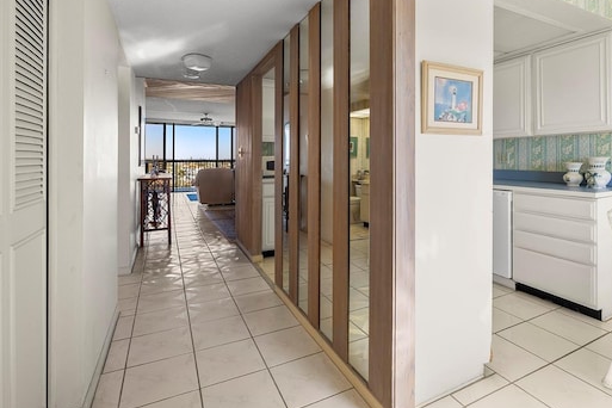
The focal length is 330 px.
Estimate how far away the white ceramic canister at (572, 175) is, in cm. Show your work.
Edges: (572, 161), (572, 186)
Actual span ≈ 23.0 cm
Span in the image = 186 - 161 = 25 px
Depth = focal length × actual span / span in the image = 330 × 23.0 / 25 = 303.6 cm
